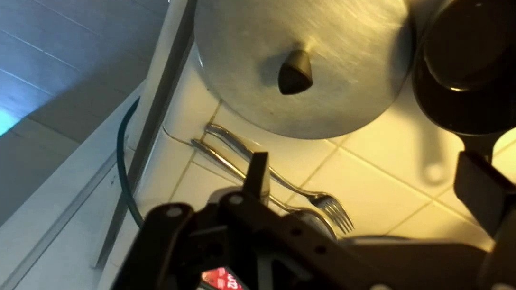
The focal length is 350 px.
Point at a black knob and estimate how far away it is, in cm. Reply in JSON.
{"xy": [295, 74], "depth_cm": 21.1}
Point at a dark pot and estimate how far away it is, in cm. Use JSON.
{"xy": [501, 58], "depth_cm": 24.3}
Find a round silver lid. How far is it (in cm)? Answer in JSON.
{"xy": [344, 19], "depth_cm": 22.2}
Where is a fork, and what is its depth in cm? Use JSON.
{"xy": [329, 207], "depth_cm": 36.4}
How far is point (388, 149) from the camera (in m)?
0.310
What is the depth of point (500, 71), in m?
0.247
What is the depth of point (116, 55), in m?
1.472
